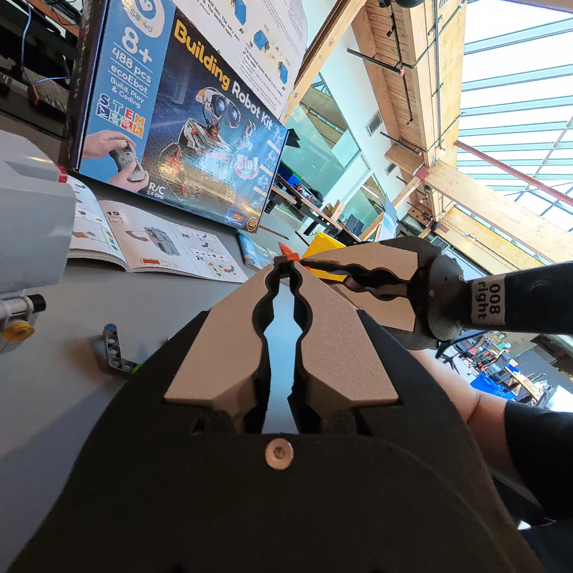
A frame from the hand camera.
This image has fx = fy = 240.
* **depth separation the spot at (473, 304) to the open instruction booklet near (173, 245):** 108 millimetres
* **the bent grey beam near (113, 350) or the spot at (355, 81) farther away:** the spot at (355, 81)
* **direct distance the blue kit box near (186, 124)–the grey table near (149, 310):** 275 millimetres
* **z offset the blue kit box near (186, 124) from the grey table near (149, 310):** 116 millimetres
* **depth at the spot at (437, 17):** 3117 millimetres
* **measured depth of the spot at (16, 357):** 136 millimetres
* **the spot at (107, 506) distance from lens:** 43 millimetres
